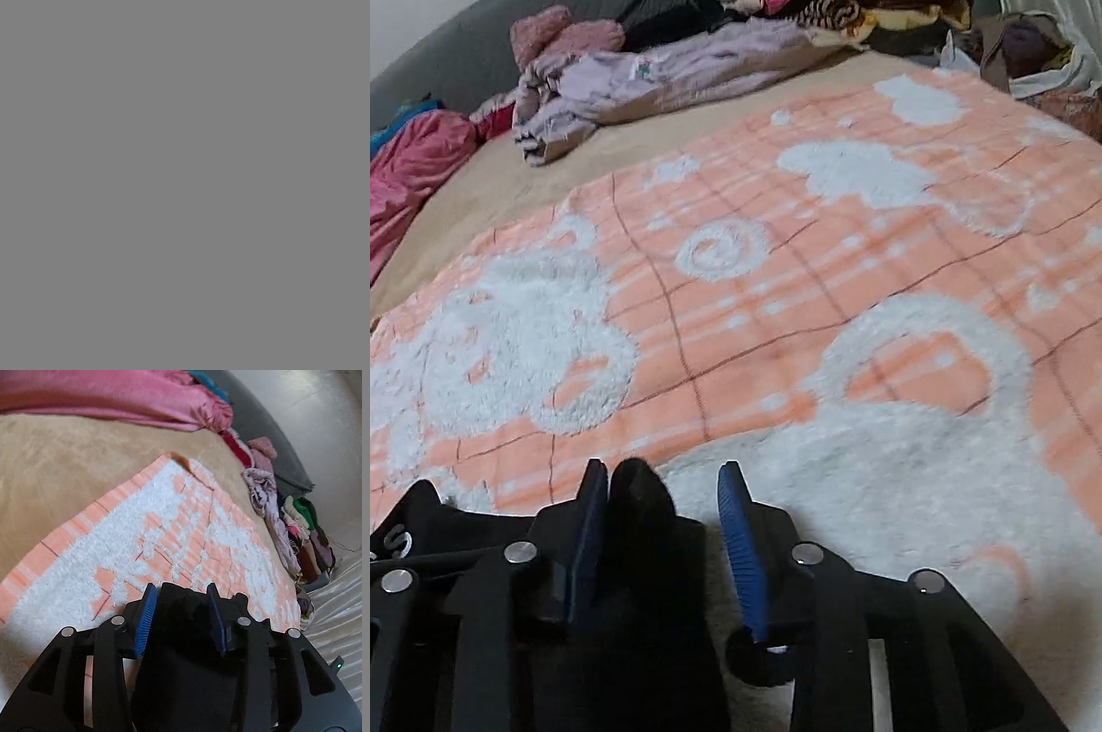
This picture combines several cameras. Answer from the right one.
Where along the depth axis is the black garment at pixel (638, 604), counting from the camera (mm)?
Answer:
About 111 mm
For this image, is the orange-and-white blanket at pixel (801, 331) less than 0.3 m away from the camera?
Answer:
Yes
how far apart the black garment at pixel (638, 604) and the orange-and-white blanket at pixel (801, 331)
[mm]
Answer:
About 138 mm
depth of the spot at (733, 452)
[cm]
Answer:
About 16.7 cm
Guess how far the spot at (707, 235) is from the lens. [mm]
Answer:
About 273 mm
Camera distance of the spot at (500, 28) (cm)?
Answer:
About 106.5 cm
